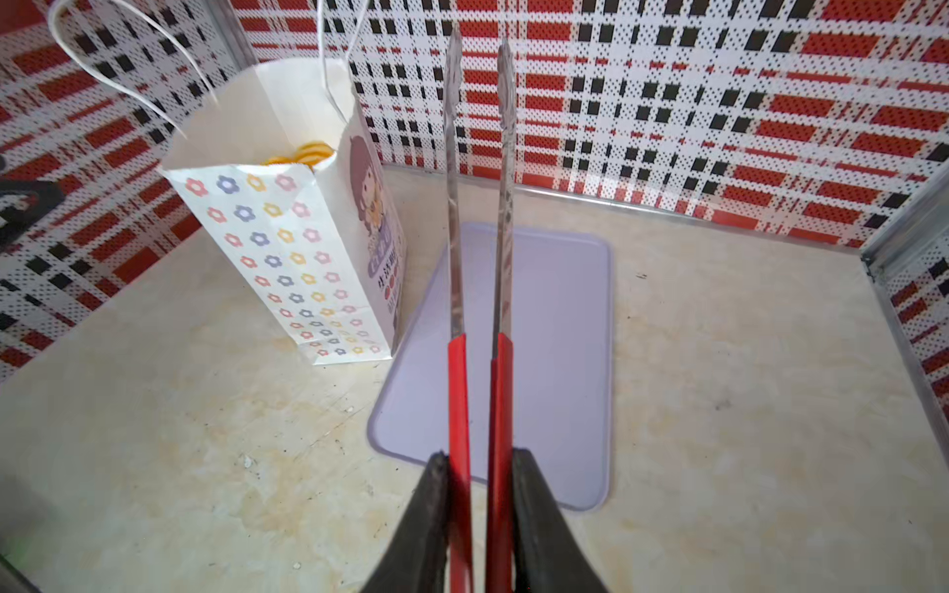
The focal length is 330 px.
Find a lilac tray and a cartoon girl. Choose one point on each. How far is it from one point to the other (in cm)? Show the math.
Lilac tray: at (561, 330), depth ≈ 44.8 cm
Cartoon girl: at (364, 178), depth ≈ 31.1 cm
Difference across the image ≈ 26.4 cm
Depth difference = 44.8 - 31.1 = 13.7 cm
Total distance = √(difference across the image² + depth difference²) = √(26.4² + 13.7²) = 29.7 cm
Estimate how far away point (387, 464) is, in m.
0.364
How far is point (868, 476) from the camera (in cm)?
32.9
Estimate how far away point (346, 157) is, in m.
0.276
